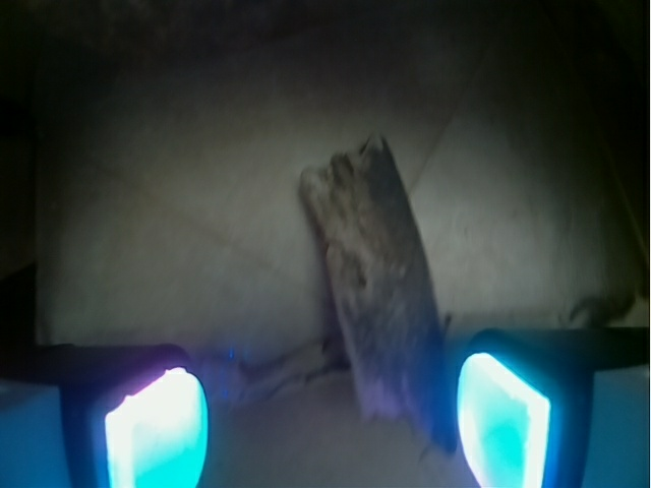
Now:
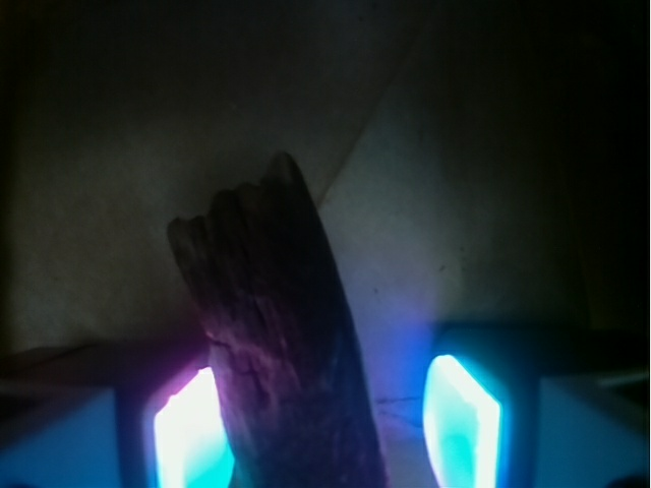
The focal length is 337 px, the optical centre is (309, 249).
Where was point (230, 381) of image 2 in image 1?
[341, 269]
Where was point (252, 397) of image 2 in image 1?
[356, 279]
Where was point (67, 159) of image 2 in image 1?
[216, 143]
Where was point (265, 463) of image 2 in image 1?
[363, 323]
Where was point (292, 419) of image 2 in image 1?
[381, 293]
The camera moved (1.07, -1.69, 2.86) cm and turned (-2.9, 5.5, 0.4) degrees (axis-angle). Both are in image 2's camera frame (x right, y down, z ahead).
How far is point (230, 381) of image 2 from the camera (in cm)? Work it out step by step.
In image 1: (341, 269)
Lens distortion: small
Without the rotation = (341, 269) rotated by (2.9, -5.5, -0.4) degrees = (309, 252)
Shift in y = 252 - 381 = -129 px
Pixels from centre = 252 - 249 = 3 px
Depth = (focal length × move down - pixels from centre × move ahead) / shift = (337 × (-1.69) - 3 × 2.86) / (-129) = (-569.53 - 8.58) / (-129) = -578.11 / (-129) = 4.5 cm
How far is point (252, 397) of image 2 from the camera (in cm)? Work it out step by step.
In image 1: (356, 279)
Lens distortion: small
Without the rotation = (356, 279) rotated by (2.9, -5.5, -0.4) degrees = (323, 261)
Shift in y = 261 - 397 = -136 px
Pixels from centre = 261 - 249 = 12 px
Depth = (focal length × move down - pixels from centre × move ahead) / shift = (337 × (-1.69) - 12 × 2.86) / (-136) = (-569.53 - 34.32) / (-136) = -603.85 / (-136) = 4.4 cm
